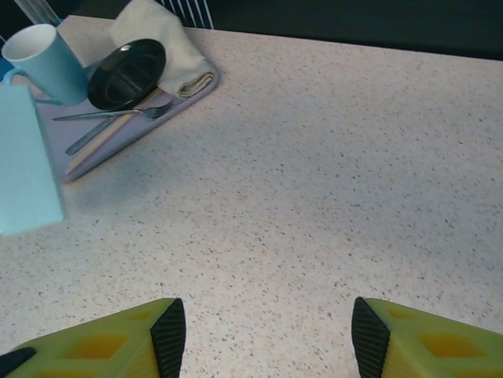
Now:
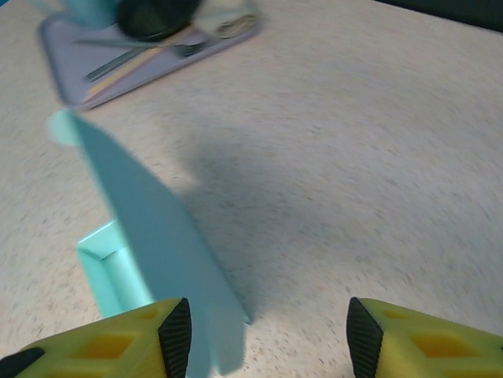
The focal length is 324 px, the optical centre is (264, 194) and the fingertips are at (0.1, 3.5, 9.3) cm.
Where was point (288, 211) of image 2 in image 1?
[264, 248]
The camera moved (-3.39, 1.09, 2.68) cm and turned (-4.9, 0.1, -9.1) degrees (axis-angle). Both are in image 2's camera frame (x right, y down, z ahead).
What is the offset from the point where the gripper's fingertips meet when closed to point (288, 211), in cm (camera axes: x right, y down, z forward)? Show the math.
Same point in image 1: (264, 248)
Lens distortion: small
With the camera's turn undone = (264, 248) rotated by (4.9, -0.1, 9.1) degrees = (257, 219)
Disparity in x = 257 − 288 = -31 px
Pixels from centre = 257 − 264 = -7 px
Depth = (focal length × move right − pixels from centre × move ahead) ÷ disparity = (324 × (-3.39) − (-7) × 2.68) ÷ (-31) = (-1098.36 − (-18.76)) ÷ (-31) = -1079.6 ÷ (-31) = 34.8 cm
Right of the camera = (x − centre x) × depth ÷ focal length = (288 − 264) × 34.8 ÷ 324 = 2.6 cm
Down from the camera = (y − centre y) × depth ÷ focal length = (211 − 194) × 34.8 ÷ 324 = 1.8 cm
Offset = (right, down, depth) − fingertips = (2.6, 1.8, 34.8) − (0.1, 3.5, 9.3) = (2.5, -1.7, 25.5) cm
Is that point where the fingertips would close? no
